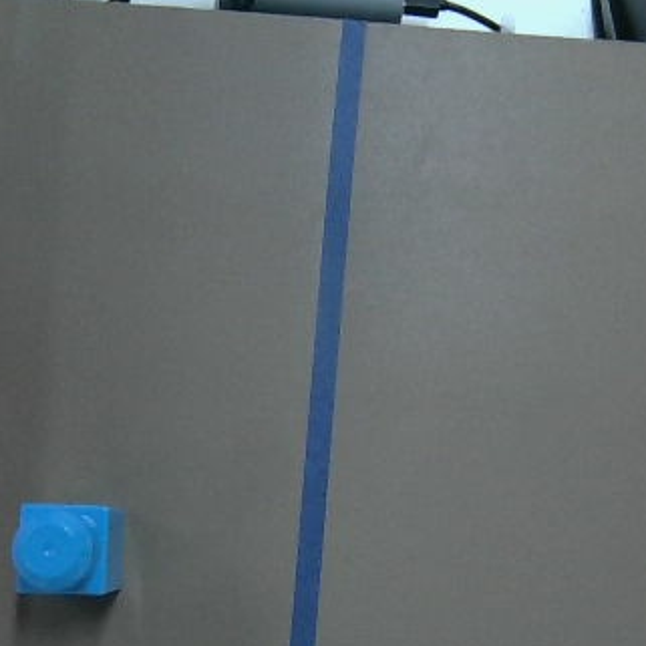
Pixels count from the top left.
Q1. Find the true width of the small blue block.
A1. Around 1.2 inches

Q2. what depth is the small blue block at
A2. Around 12.2 inches

